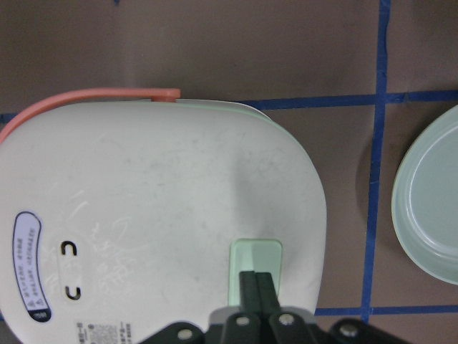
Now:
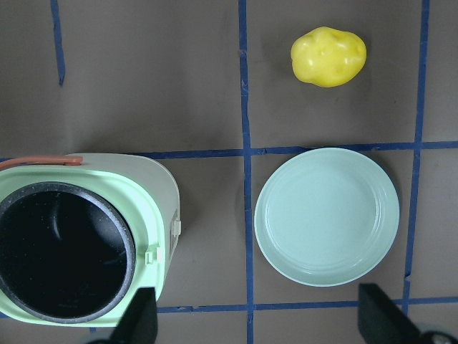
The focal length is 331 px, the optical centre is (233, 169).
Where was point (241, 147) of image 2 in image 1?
[373, 91]
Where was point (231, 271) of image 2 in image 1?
[344, 264]
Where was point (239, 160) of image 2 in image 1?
[368, 111]
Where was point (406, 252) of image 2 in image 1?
out of view
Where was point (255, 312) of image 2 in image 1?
[371, 316]
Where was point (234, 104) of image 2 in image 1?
[368, 28]
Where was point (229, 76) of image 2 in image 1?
out of view
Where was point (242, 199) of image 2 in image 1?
[368, 167]
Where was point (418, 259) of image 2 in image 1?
out of view
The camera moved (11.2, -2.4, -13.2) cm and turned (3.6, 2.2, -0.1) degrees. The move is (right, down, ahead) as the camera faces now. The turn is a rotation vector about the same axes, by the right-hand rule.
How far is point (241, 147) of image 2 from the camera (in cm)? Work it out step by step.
Match in image 1: (373, 91)
Lens distortion: small
With the camera's turn undone = (373, 91) rotated by (-3.6, -2.2, 0.1) degrees = (357, 114)
Shift in x = 357 - 241 = 116 px
Pixels from centre = 357 - 233 = 124 px
Depth = (focal length · move right - pixels from centre · move ahead) / shift = (331 · 11.2 - 124 · (-13.2)) / 116 = (3707.2 - (-1636.8)) / 116 = 5344 / 116 = 46.1 cm
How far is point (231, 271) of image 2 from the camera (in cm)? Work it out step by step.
Match in image 1: (344, 264)
Lens distortion: small
With the camera's turn undone = (344, 264) rotated by (-3.6, -2.2, 0.1) degrees = (332, 286)
Shift in x = 332 - 231 = 101 px
Pixels from centre = 332 - 233 = 99 px
Depth = (focal length · move right - pixels from centre · move ahead) / shift = (331 · 11.2 - 99 · (-13.2)) / 101 = (3707.2 - (-1306.8)) / 101 = 5014 / 101 = 49.6 cm
